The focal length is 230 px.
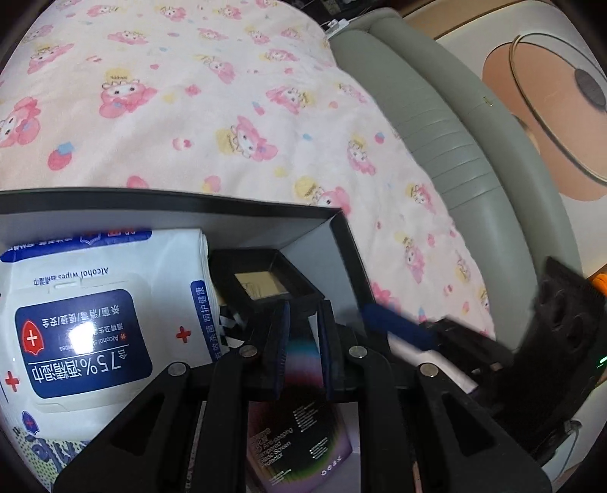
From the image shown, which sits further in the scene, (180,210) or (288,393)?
(288,393)

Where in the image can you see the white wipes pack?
[95, 319]

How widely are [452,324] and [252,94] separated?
1.384ft

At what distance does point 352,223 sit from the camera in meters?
0.316

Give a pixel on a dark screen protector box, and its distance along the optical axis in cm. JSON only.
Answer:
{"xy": [299, 436], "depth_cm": 13.9}

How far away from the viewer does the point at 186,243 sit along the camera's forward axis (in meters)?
0.114

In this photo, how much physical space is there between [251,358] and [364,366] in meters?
0.039

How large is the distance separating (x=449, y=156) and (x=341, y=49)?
0.699 meters

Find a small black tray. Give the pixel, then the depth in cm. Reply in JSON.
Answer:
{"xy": [261, 281], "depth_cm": 20.3}

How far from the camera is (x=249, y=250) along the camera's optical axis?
0.187m

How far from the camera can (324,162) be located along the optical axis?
0.346 meters

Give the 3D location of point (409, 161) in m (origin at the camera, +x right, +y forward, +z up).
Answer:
(0.261, 0.499, 0.208)

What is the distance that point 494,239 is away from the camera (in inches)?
19.11

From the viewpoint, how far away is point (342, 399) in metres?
0.065

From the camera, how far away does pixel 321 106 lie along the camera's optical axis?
1.312ft

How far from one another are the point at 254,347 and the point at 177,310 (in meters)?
0.048

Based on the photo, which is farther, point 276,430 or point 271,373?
point 276,430

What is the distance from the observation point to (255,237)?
0.167 m

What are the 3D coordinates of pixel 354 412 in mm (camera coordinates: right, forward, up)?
(47, 170, -151)

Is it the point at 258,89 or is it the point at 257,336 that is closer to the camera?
the point at 257,336
